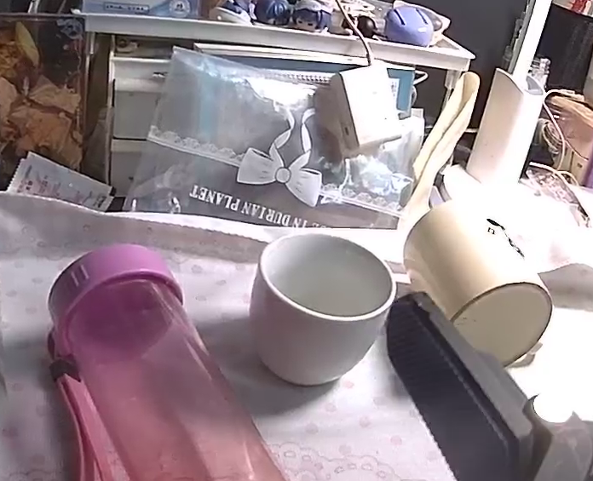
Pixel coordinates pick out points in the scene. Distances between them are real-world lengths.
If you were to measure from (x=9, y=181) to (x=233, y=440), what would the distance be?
30.7 cm

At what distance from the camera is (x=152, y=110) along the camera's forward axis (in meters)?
0.378

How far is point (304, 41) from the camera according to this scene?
0.388 metres

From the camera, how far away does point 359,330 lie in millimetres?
266

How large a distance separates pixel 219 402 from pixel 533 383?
23.0cm

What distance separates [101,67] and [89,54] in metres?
0.014

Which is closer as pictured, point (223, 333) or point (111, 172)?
point (223, 333)

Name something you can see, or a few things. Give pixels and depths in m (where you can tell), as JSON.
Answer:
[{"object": "pink bottle", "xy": [174, 415], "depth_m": 0.210}, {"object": "white cup", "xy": [323, 308]}]

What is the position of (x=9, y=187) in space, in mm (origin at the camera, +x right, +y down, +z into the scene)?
(-230, -38, 375)

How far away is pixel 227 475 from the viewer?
0.623ft

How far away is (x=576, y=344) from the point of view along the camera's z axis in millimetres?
370

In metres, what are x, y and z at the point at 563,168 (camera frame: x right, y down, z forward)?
(0.342, -0.073, 0.597)

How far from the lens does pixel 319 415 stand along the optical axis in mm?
286

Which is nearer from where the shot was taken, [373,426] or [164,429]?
[164,429]

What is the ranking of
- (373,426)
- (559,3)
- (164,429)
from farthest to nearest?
(559,3) → (373,426) → (164,429)

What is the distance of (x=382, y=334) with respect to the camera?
0.347 metres

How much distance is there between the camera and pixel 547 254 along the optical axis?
1.368 ft

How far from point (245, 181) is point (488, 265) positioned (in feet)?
0.610
